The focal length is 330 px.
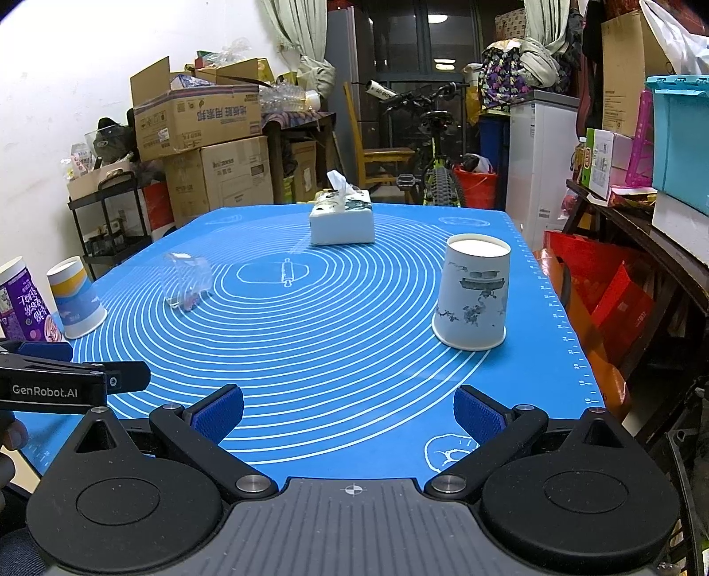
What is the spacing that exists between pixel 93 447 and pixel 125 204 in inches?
56.93

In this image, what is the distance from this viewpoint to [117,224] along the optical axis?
1.147m

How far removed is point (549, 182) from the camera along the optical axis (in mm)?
1187

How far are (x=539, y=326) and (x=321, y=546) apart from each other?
29.7 cm

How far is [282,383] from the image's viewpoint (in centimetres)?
23.9

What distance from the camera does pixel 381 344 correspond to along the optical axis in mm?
273

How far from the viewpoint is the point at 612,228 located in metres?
0.872

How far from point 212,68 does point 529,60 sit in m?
1.642

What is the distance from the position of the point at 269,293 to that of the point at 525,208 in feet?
4.705

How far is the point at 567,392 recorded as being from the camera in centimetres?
20.3

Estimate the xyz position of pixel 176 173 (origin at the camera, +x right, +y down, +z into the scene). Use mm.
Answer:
(-670, -524, 1058)

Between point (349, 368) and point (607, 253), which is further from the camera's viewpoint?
point (607, 253)

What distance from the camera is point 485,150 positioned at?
2.032 meters

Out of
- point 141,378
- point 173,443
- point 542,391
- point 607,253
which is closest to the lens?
point 173,443

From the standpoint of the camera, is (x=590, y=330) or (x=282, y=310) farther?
(x=590, y=330)

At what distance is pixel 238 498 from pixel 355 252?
40.8 centimetres

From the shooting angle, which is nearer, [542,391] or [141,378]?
[141,378]

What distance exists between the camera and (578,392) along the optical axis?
0.202m

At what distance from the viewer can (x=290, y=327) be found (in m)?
0.302

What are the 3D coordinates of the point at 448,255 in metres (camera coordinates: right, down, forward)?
(0.073, -0.043, 0.247)

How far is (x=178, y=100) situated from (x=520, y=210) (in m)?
1.567

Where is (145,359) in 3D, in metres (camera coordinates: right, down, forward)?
(-0.196, 0.045, 0.268)

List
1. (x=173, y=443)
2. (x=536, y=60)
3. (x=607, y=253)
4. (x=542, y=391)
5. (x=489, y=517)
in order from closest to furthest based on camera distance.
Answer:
(x=489, y=517) → (x=173, y=443) → (x=542, y=391) → (x=607, y=253) → (x=536, y=60)
